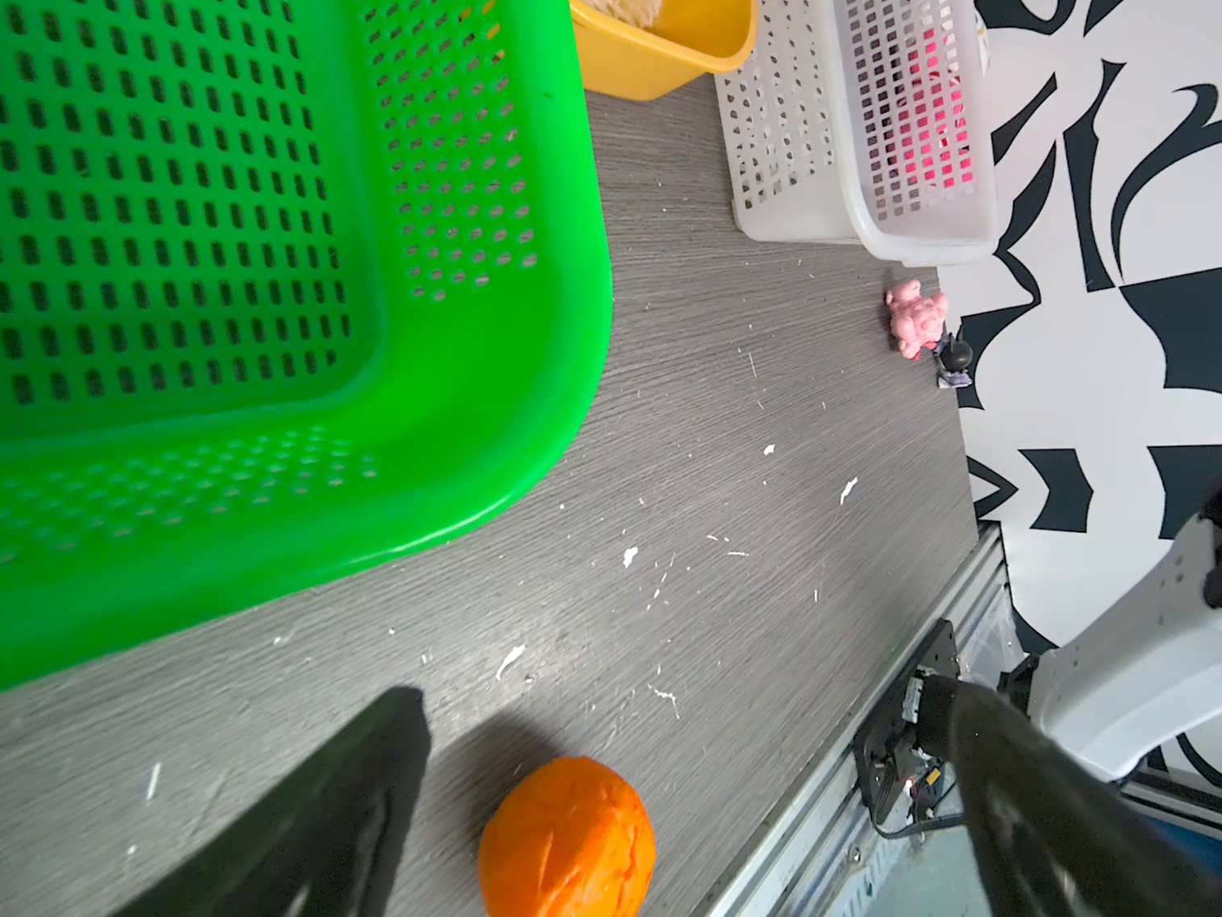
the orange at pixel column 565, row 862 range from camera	7 in.
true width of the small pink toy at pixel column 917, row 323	2 in.
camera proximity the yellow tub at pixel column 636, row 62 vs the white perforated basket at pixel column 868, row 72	The yellow tub.
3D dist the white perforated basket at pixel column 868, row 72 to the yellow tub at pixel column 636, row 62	13 in.
